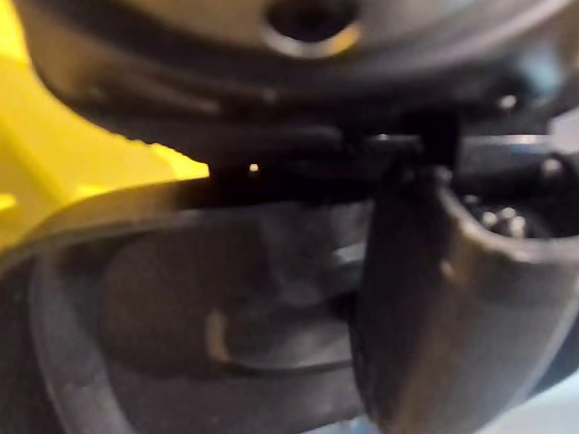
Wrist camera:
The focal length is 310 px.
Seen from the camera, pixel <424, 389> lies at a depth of 6.1 cm.
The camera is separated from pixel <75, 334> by 10.5 cm.
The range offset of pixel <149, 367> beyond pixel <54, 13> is 7.2 cm.
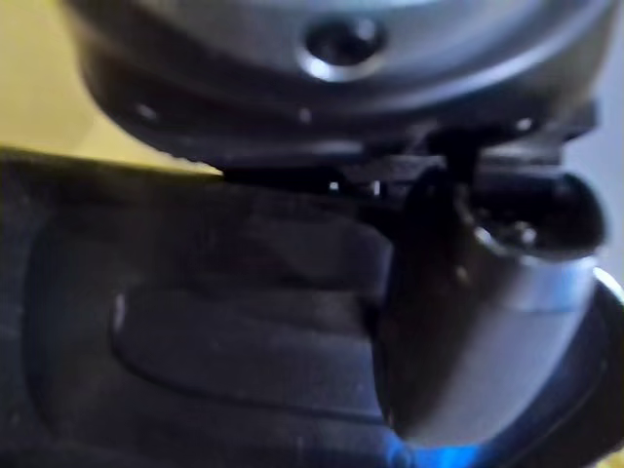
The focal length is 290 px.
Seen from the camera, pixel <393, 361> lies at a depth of 8.0 cm.
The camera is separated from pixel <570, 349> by 9.7 cm.
